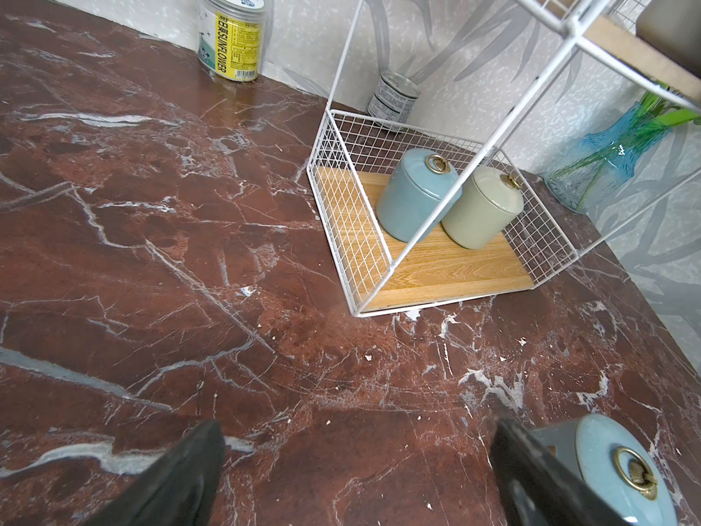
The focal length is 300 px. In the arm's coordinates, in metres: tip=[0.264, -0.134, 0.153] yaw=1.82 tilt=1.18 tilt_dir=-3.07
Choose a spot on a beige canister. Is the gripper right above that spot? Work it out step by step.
Beige canister: at (488, 206)
Where the gripper would land: (271, 478)
Error right in the image ≈ 0.191 m
Error up in the image ≈ 0.247 m
Image right, in the arm's axes = (cos(yaw), sin(yaw)) = (cos(1.82), sin(1.82)) = (-0.247, 0.969)
Image up, in the arm's axes = (-sin(yaw), cos(yaw)) = (-0.969, -0.247)
Move = error right × image right + error up × image up = 0.191 × (-0.247, 0.969) + 0.247 × (-0.969, -0.247) = (-0.287, 0.124) m
Target = tip + move = (0.264, -0.134) + (-0.287, 0.124) = (-0.023, -0.010) m
Length of the move = √((-0.287)² + 0.124²) = 0.313 m
Lined up (within 0.02 m)? 0.313 ≥ 0.02, so no
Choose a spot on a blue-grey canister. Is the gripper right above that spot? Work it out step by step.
Blue-grey canister: at (423, 178)
Where the gripper would land: (271, 478)
Error right in the image ≈ 0.093 m
Error up in the image ≈ 0.233 m
Image right, in the arm's axes = (cos(yaw), sin(yaw)) = (cos(1.82), sin(1.82)) = (-0.247, 0.969)
Image up, in the arm's axes = (-sin(yaw), cos(yaw)) = (-0.969, -0.247)
Move = error right × image right + error up × image up = 0.093 × (-0.247, 0.969) + 0.233 × (-0.969, -0.247) = (-0.249, 0.033) m
Target = tip + move = (0.264, -0.134) + (-0.249, 0.033) = (0.015, -0.101) m
Length of the move = √((-0.249)² + 0.033²) = 0.251 m
Lined up (within 0.02 m)? 0.251 ≥ 0.02, so no
